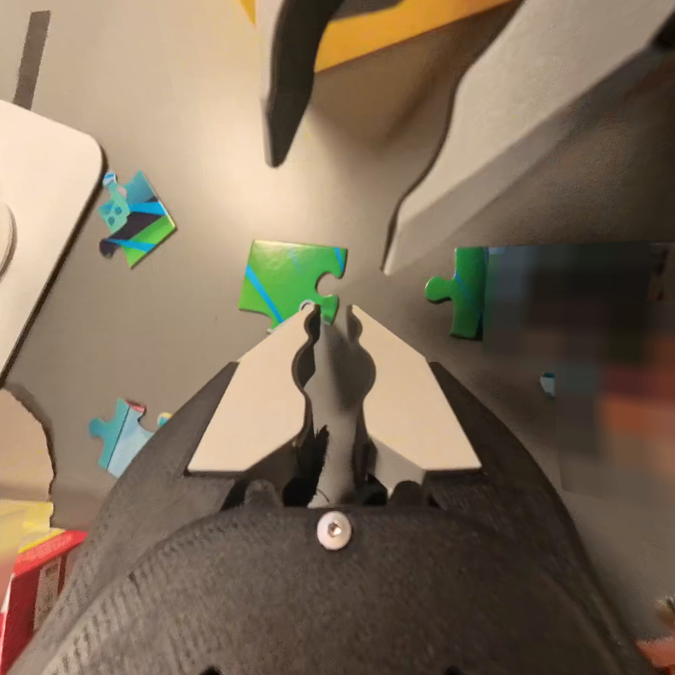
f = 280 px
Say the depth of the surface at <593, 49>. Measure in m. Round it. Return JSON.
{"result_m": 0.04}
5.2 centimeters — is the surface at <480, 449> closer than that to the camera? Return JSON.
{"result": false}
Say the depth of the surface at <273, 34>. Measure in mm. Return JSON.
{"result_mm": 68}
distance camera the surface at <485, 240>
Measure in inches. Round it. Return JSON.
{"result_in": 6}
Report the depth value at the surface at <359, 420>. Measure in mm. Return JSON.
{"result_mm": 81}
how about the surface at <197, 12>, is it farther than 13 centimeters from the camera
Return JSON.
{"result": true}
